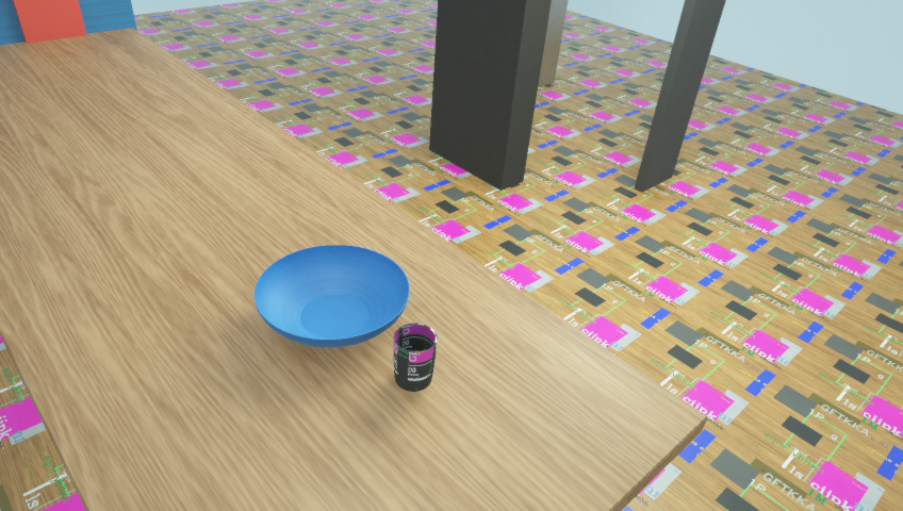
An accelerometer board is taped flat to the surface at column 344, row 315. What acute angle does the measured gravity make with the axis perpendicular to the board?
~0 deg.

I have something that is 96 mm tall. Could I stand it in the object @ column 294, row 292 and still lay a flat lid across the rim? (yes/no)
No.

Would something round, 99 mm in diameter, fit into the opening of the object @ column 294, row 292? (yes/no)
Yes.

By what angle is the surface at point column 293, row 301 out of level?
~26 deg.

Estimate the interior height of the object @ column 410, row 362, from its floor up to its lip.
~65 mm.

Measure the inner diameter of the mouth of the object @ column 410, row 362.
~48 mm.

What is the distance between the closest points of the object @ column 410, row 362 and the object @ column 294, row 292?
~28 mm.

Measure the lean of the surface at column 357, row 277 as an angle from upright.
~58 deg.

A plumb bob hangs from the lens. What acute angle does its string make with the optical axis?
~55 deg.

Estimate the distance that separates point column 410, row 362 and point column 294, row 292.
~239 mm.

